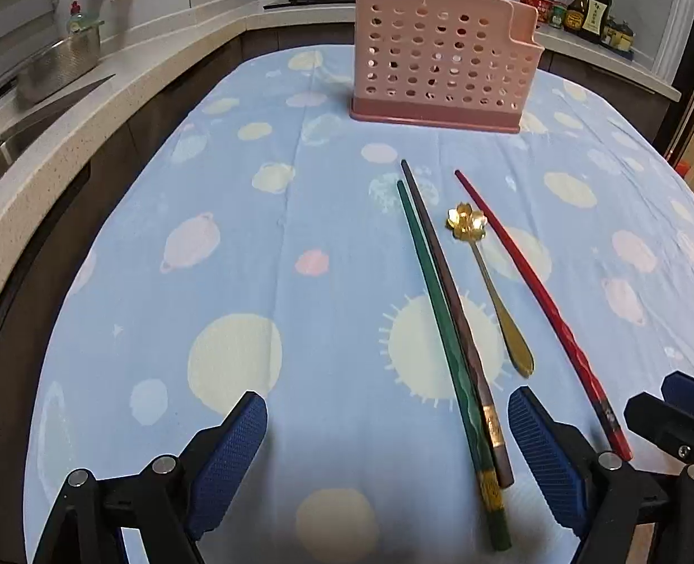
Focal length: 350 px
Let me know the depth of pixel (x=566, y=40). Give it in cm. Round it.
Approx. 61 centimetres.
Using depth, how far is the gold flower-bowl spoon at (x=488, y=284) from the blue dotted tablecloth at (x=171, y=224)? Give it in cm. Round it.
Approx. 22 centimetres.
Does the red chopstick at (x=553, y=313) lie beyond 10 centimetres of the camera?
Yep.
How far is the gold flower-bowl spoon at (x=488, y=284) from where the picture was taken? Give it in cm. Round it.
Approx. 19 centimetres.
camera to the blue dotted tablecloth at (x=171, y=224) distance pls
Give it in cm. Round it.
Approx. 23 centimetres.
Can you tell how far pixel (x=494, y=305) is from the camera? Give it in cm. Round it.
Approx. 18 centimetres.
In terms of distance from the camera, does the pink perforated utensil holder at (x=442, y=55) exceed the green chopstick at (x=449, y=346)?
Yep.
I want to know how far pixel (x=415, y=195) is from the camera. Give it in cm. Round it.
Approx. 24 centimetres.
